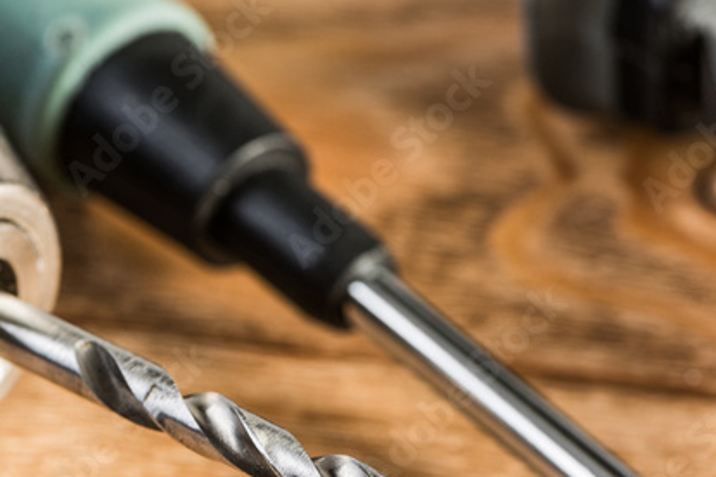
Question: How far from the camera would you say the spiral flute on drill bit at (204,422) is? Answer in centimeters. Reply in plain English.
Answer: The depth of the spiral flute on drill bit at (204,422) is 22.7 cm.

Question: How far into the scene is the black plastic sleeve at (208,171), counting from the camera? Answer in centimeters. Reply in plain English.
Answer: Relative to the camera, the black plastic sleeve at (208,171) sits at a depth of 27.0 cm.

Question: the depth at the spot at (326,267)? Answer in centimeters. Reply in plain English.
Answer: Relative to the camera, the spot at (326,267) sits at a depth of 26.7 cm.

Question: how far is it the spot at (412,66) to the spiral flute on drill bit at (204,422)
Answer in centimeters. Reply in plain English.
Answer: The spot at (412,66) and the spiral flute on drill bit at (204,422) sit about 11.0 cm from each other.

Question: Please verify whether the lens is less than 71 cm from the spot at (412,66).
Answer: yes

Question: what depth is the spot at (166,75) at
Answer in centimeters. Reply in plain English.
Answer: From the lens, the spot at (166,75) is about 27.1 cm away.

